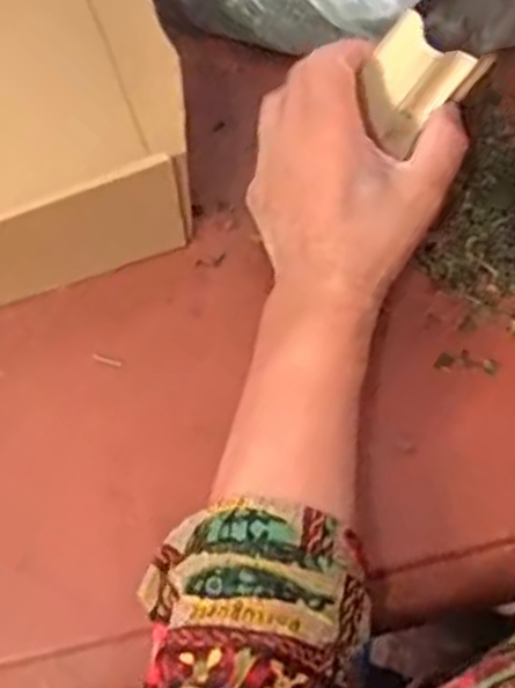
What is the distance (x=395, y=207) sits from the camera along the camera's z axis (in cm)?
39.1

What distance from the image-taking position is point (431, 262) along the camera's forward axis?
1.567 feet

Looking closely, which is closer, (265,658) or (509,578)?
(265,658)

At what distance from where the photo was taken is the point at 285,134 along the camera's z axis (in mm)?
409

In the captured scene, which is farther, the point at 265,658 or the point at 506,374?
the point at 506,374

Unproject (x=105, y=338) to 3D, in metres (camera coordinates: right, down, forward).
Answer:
(-0.084, -0.004, 0.458)

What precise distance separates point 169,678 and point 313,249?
0.193 meters

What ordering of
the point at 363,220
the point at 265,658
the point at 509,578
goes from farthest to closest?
1. the point at 509,578
2. the point at 363,220
3. the point at 265,658

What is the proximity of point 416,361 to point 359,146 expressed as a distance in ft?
0.420

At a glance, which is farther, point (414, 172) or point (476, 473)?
point (476, 473)

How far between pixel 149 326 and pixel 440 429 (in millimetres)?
163

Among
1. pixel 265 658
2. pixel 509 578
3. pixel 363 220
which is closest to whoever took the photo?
pixel 265 658

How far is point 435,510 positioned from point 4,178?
0.311m

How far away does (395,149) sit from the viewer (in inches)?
17.47

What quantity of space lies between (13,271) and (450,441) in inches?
10.10

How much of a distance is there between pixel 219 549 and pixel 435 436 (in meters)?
0.147

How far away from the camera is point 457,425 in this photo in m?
0.453

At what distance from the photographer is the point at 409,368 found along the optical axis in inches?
18.10

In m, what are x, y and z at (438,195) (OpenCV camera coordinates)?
(0.083, -0.070, 0.391)

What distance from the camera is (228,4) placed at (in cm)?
51.0

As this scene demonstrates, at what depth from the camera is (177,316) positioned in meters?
0.464

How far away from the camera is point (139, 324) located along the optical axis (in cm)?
46.2

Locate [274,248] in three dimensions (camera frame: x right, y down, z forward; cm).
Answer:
(0.8, -4.9, 41.7)
